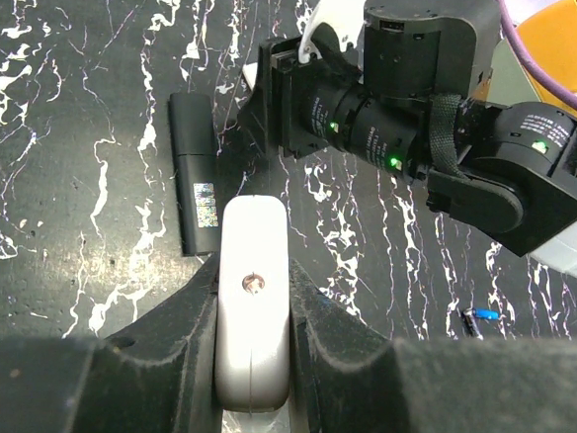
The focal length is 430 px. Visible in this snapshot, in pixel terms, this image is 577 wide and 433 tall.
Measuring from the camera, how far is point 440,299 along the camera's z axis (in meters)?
0.53

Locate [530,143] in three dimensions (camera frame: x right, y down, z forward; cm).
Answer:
(13.3, -4.0, 24.2)

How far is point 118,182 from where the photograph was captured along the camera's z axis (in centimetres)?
35.8

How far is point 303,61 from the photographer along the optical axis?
1.032ft

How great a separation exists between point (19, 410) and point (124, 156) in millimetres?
364

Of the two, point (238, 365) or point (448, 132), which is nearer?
point (238, 365)

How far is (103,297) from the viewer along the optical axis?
1.090ft

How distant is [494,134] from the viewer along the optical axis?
0.837ft

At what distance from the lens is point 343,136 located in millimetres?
309

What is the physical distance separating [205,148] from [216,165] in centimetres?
2.0

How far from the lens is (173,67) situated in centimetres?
41.0

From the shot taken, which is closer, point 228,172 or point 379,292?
point 228,172

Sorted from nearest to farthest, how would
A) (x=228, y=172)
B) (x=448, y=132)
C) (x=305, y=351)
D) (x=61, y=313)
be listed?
(x=305, y=351) < (x=448, y=132) < (x=61, y=313) < (x=228, y=172)

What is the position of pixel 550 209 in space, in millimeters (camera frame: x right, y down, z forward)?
(141, -4, 238)

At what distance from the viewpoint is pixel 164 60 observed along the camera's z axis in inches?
15.99

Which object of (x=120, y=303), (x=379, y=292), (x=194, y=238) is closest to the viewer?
(x=120, y=303)

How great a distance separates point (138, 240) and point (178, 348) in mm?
307

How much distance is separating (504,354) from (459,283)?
56.4 cm

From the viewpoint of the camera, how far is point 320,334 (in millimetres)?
80

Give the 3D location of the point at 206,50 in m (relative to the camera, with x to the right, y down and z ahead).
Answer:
(-0.085, -0.171, 0.435)

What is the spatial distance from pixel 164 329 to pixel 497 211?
21.6 centimetres

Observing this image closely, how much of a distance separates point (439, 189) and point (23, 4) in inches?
14.48

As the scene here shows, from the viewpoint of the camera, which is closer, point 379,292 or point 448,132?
point 448,132
